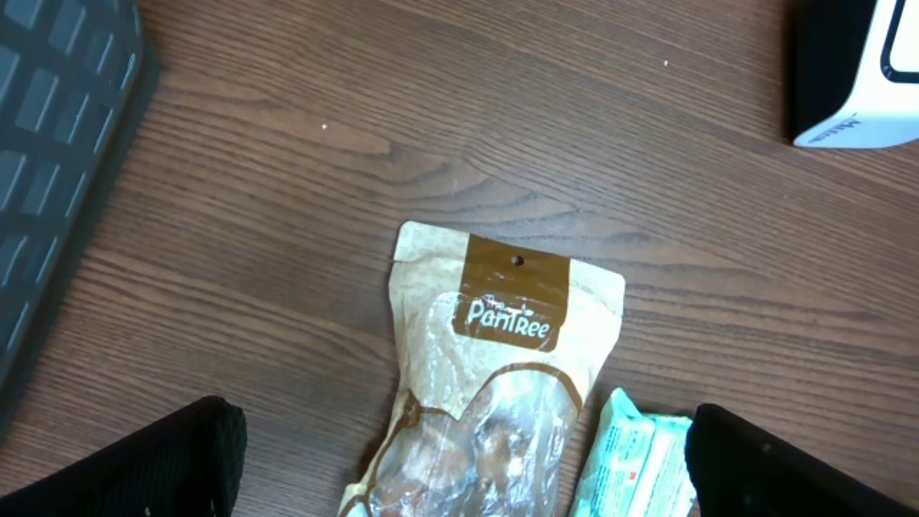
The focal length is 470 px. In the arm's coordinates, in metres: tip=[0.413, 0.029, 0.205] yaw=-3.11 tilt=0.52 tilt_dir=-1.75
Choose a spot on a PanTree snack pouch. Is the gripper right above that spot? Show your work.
PanTree snack pouch: at (509, 309)
Where the gripper would land: (422, 331)
Error right in the picture ≈ 0.052 m
Error up in the picture ≈ 0.012 m
Picture right, in the arm's axes = (cos(yaw), sin(yaw)) = (cos(-3.11), sin(-3.11)) = (-1.000, -0.032)
Picture up, in the arm's axes = (-sin(yaw), cos(yaw)) = (0.032, -1.000)
Move = error right · picture right + error up · picture up = 0.052 · (-1.000, -0.032) + 0.012 · (0.032, -1.000) = (-0.052, -0.014) m
Target = tip + move = (0.413, 0.029) + (-0.052, -0.014) = (0.361, 0.015) m
Distance to move = √((-0.052)² + (-0.014)²) = 0.054 m
Lined up (within 0.02 m)? 0.054 ≥ 0.02, so no
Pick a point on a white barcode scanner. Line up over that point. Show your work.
White barcode scanner: at (856, 49)
Where the gripper would land: (422, 331)
Error right in the picture ≈ 0.251 m
Error up in the picture ≈ 0.169 m
Picture right, in the arm's axes = (cos(yaw), sin(yaw)) = (cos(-3.11), sin(-3.11)) = (-1.000, -0.032)
Picture up, in the arm's axes = (-sin(yaw), cos(yaw)) = (0.032, -1.000)
Move = error right · picture right + error up · picture up = 0.251 · (-1.000, -0.032) + 0.169 · (0.032, -1.000) = (-0.246, -0.177) m
Target = tip + move = (0.413, 0.029) + (-0.246, -0.177) = (0.167, -0.148) m
Distance to move = √((-0.246)² + (-0.177)²) = 0.303 m
Lined up to begin with (within 0.02 m)? 0.303 ≥ 0.02, so no
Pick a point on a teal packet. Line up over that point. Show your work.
Teal packet: at (636, 486)
Where the gripper would land: (422, 331)
Error right in the picture ≈ 0.135 m
Error up in the picture ≈ -0.096 m
Picture right, in the arm's axes = (cos(yaw), sin(yaw)) = (cos(-3.11), sin(-3.11)) = (-1.000, -0.032)
Picture up, in the arm's axes = (-sin(yaw), cos(yaw)) = (0.032, -1.000)
Move = error right · picture right + error up · picture up = 0.135 · (-1.000, -0.032) + (-0.096) · (0.032, -1.000) = (-0.138, 0.092) m
Target = tip + move = (0.413, 0.029) + (-0.138, 0.092) = (0.275, 0.121) m
Distance to move = √((-0.138)² + 0.092²) = 0.166 m
Lined up to begin with (within 0.02 m)? 0.166 ≥ 0.02, so no
